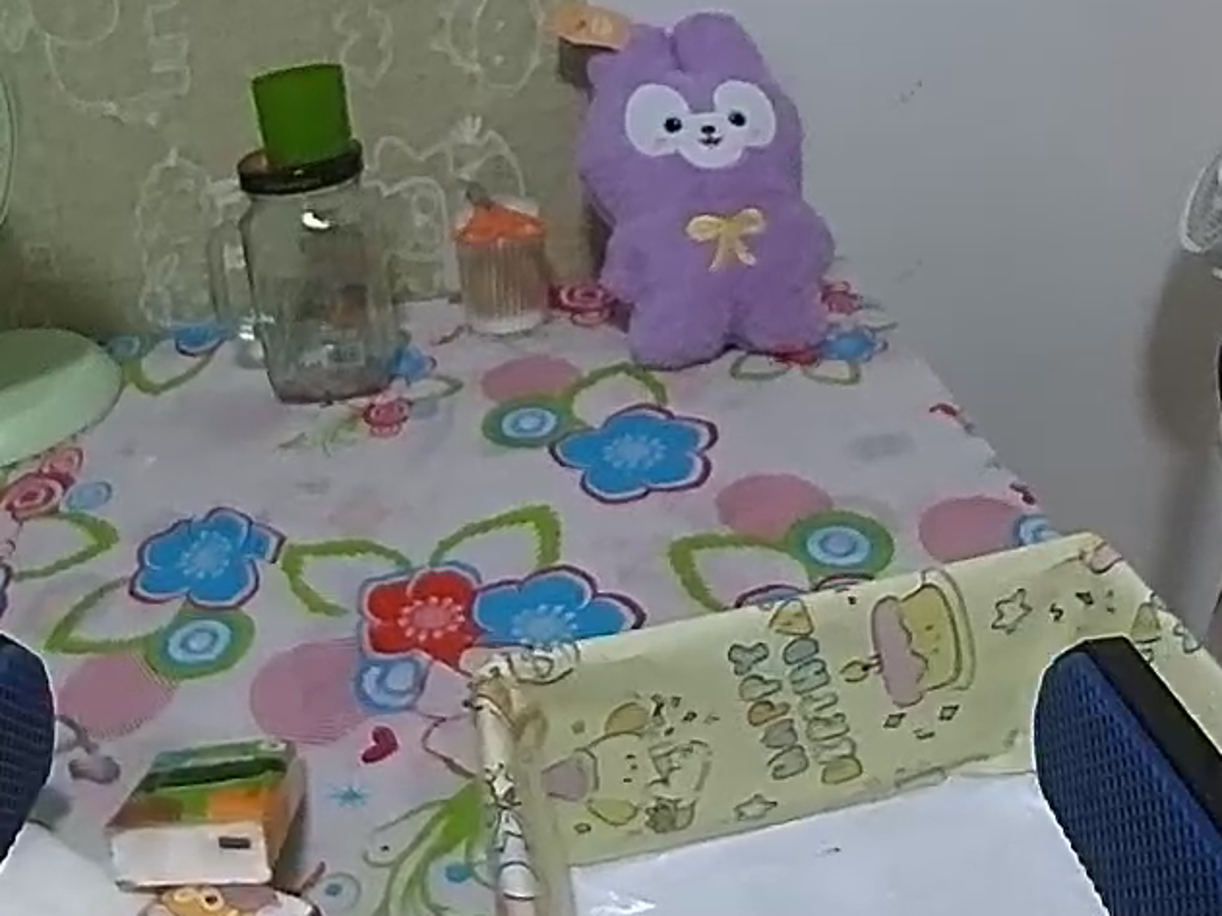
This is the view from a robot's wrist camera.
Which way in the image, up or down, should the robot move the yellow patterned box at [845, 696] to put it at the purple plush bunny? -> up
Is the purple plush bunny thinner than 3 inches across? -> no
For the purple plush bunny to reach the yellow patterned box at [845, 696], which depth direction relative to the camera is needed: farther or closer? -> closer
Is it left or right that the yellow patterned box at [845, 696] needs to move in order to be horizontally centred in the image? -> left
